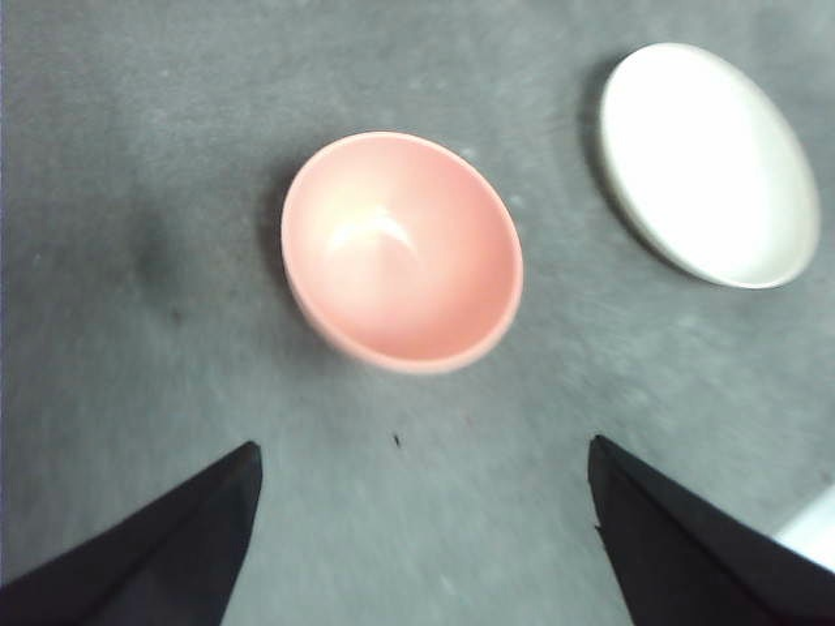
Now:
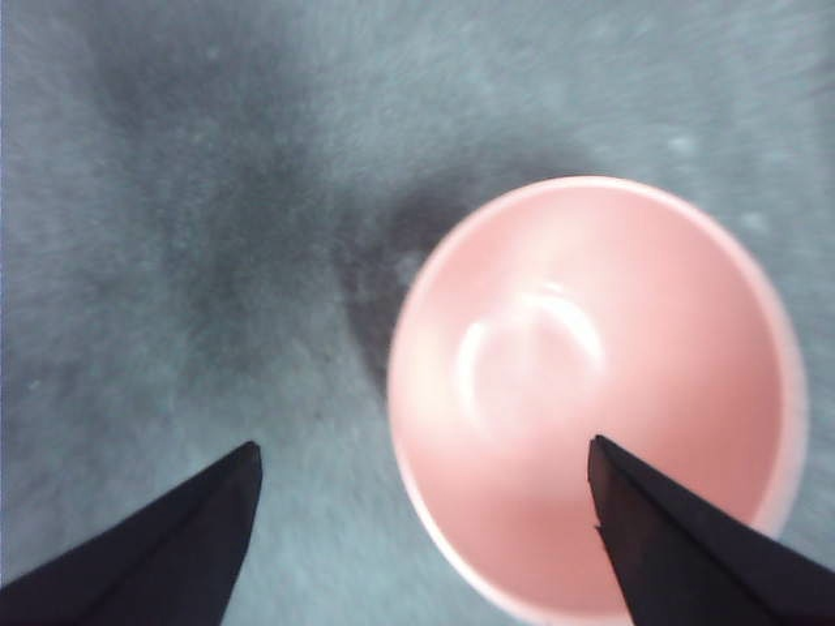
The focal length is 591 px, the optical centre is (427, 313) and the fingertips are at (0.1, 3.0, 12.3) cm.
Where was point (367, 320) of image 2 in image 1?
[266, 237]
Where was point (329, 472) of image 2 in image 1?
[241, 329]
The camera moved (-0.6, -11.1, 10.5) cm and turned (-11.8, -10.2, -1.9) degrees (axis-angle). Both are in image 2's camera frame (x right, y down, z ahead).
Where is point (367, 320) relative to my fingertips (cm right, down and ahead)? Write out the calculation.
In image 1: (266, 237)
Lens distortion: small
Without the rotation = (266, 237) rotated by (11.8, 10.2, 1.9) degrees = (375, 109)
Parallax in y = 109 − 320 = -211 px
Pixels from centre = 109 − 313 = -204 px
Depth = (focal length × move down − pixels from centre × move ahead) ÷ parallax = (591 × (-11.1) − (-204) × 10.5) ÷ (-211) = (-6560.1 − (-2142)) ÷ (-211) = -4418.1 ÷ (-211) = 20.9 cm
Right of the camera = (x − centre x) × depth ÷ focal length = (367 − 427) × 20.9 ÷ 591 = -2.1 cm
Down from the camera = (y − centre y) × depth ÷ focal length = (320 − 313) × 20.9 ÷ 591 = 0.2 cm
From the fingertips = (right, down, depth) − fingertips = (-2.1, 0.2, 20.9) − (0.1, 3.0, 12.3) = (-2.2, -2.8, 8.6) cm
Would the fingertips close on that exact spot? no
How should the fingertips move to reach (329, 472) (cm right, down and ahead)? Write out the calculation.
In image 1: (241, 329)
Lens distortion: small
Without the rotation = (241, 329) rotated by (11.8, 10.2, 1.9) degrees = (351, 203)
Parallax in y = 203 − 472 = -269 px
Pixels from centre = 203 − 313 = -110 px
Depth = (focal length × move down − pixels from centre × move ahead) ÷ parallax = (591 × (-11.1) − (-110) × 10.5) ÷ (-269) = (-6560.1 − (-1155)) ÷ (-269) = -5405.1 ÷ (-269) = 20.1 cm
Right of the camera = (x − centre x) × depth ÷ focal length = (329 − 427) × 20.1 ÷ 591 = -3.3 cm
Down from the camera = (y − centre y) × depth ÷ focal length = (472 − 313) × 20.1 ÷ 591 = 5.4 cm
From the fingertips = (right, down, depth) − fingertips = (-3.3, 5.4, 20.1) − (0.1, 3.0, 12.3) = (-3.4, 2.4, 7.8) cm
Would the fingertips close on that exact spot? no
